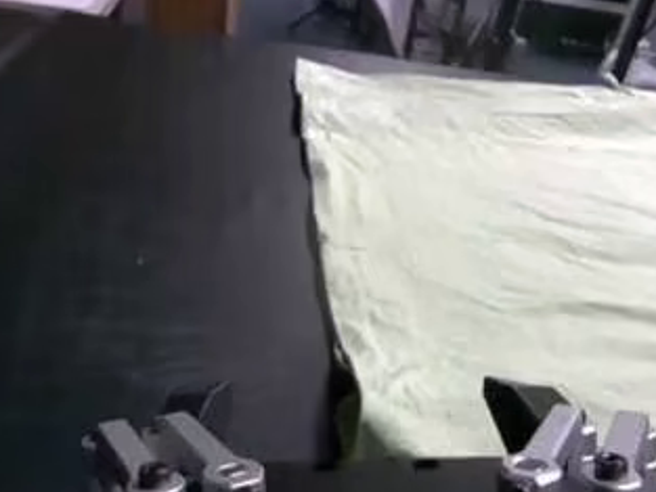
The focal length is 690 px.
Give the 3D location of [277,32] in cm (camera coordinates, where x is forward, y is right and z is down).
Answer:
(332.9, -24.3, -103.7)

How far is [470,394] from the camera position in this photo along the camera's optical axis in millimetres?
288

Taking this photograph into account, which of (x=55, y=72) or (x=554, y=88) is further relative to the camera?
(x=554, y=88)

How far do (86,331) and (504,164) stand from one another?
32.1 cm

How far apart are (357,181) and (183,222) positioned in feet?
0.394

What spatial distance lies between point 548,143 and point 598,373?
0.272 m

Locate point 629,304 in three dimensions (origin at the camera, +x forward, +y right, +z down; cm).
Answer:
(36.6, 16.1, 3.1)

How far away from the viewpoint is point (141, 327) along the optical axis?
29.3 centimetres

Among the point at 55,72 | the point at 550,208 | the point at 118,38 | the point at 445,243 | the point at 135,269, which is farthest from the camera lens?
the point at 118,38

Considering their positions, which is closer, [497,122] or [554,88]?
[497,122]

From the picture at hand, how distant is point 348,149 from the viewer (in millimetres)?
469

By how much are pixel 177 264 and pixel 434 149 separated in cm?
23.4

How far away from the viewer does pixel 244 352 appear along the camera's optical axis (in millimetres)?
290

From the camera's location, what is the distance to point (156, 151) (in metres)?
0.427

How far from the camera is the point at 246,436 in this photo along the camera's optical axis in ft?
0.837

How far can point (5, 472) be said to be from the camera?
22.4 cm

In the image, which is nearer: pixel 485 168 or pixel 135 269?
pixel 135 269

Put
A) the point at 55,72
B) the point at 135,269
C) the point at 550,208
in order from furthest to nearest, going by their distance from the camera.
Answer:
the point at 55,72 → the point at 550,208 → the point at 135,269

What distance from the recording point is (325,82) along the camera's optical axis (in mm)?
559

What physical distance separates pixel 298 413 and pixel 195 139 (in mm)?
238

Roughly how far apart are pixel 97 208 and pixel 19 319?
0.309 ft

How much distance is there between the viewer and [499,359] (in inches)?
12.32

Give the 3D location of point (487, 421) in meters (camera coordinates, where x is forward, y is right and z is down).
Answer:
(0.277, 0.064, 0.070)
